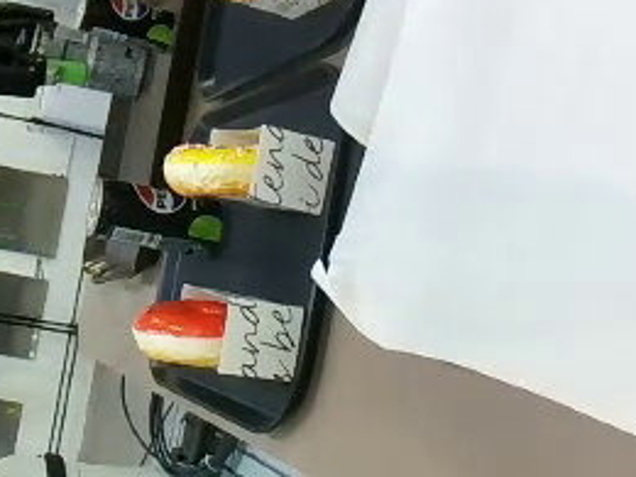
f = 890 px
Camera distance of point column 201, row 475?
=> 78.3 centimetres
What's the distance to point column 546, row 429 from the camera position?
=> 34.8 centimetres
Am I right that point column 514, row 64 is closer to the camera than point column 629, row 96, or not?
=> No
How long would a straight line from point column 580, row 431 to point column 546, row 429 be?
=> 1.9 centimetres
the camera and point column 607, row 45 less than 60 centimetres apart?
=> Yes
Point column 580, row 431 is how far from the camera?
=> 33.2 centimetres
